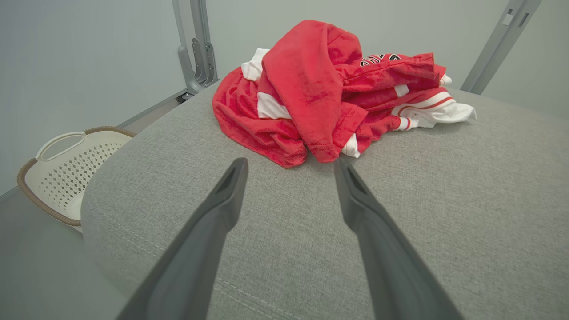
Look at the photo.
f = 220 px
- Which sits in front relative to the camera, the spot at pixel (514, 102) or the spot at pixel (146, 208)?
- the spot at pixel (146, 208)
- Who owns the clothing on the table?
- The photo can't show who owns it.
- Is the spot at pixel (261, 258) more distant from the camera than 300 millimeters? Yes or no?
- no
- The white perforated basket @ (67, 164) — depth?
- 528 millimeters
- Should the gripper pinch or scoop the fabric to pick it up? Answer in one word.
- Pinch
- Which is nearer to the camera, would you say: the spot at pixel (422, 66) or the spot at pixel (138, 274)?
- the spot at pixel (138, 274)
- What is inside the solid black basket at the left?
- The basket is off-white with holes, not solid black.
